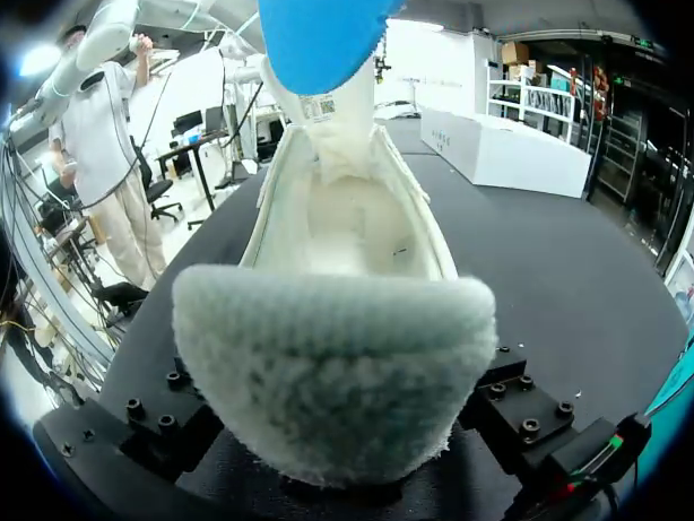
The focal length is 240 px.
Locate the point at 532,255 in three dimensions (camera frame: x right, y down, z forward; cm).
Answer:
(18.7, -0.3, 18.8)

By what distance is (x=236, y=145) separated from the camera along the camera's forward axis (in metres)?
1.788

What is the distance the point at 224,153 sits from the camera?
6.474 feet

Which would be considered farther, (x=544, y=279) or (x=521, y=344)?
(x=544, y=279)

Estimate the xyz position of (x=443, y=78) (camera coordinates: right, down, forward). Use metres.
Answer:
(1.749, -3.307, 3.161)

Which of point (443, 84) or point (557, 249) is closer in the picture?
point (557, 249)

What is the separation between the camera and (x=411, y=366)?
0.037 meters

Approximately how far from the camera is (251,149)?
5.945 ft

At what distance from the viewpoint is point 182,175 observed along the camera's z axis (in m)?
3.346

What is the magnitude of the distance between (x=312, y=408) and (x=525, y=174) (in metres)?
0.435

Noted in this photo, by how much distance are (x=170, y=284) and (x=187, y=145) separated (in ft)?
5.821

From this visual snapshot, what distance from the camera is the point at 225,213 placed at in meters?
0.300

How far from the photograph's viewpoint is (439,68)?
3.050m

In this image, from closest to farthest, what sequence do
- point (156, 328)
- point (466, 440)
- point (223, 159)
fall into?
point (466, 440) < point (156, 328) < point (223, 159)

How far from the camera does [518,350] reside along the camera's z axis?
0.118m

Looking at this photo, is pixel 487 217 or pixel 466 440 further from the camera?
pixel 487 217

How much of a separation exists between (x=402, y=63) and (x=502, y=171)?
14.276 ft

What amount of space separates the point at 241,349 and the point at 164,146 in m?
5.295

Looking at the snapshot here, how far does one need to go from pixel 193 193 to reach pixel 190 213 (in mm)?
671

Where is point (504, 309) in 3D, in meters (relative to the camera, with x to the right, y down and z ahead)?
(0.116, 0.037, 0.146)

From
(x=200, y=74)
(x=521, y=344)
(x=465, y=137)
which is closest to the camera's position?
(x=521, y=344)

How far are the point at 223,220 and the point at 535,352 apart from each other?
353 millimetres

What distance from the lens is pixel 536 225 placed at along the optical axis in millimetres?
230
